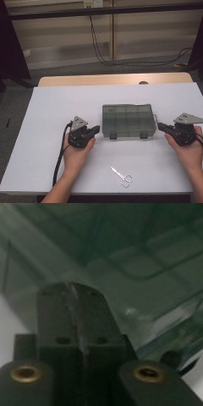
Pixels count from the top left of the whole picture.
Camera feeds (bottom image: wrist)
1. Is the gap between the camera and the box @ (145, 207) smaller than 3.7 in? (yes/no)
no
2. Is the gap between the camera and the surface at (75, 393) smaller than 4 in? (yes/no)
yes
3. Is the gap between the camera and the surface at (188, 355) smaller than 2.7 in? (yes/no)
no
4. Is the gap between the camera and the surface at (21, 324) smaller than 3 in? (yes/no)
no
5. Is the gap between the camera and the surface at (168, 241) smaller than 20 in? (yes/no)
yes
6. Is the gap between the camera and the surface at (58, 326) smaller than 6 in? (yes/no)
yes
